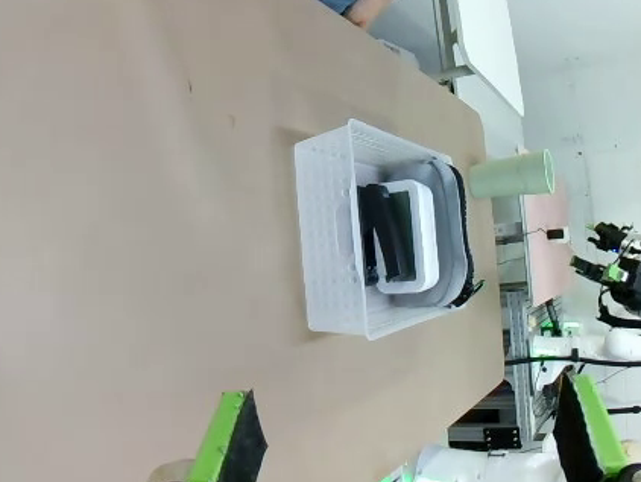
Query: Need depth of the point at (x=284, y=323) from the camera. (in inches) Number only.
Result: 20.6
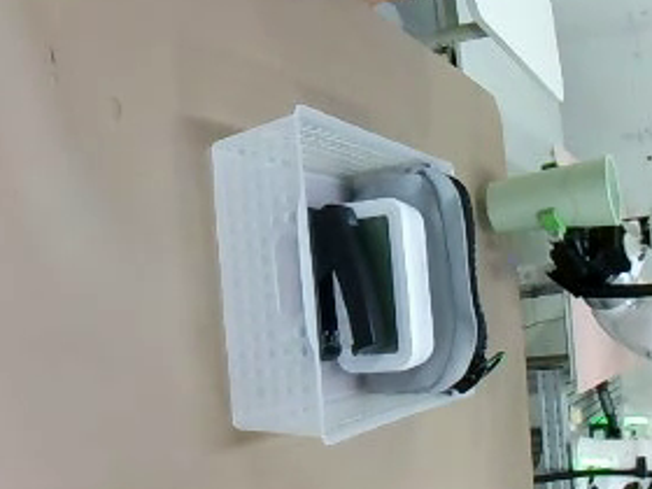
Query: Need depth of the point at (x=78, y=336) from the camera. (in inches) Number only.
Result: 17.1
